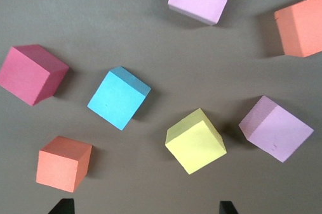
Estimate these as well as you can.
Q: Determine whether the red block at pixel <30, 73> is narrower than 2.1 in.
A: no
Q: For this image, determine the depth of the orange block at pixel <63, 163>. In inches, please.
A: I'd estimate 14.6 in.
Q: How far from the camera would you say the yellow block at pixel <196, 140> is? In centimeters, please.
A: It's roughly 33.9 cm from the lens.
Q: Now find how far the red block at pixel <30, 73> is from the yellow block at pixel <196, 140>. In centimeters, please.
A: 24.2 cm
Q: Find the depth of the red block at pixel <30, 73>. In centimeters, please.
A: Around 32.9 cm.
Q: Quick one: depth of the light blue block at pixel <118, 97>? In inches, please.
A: It's about 13.0 in away.
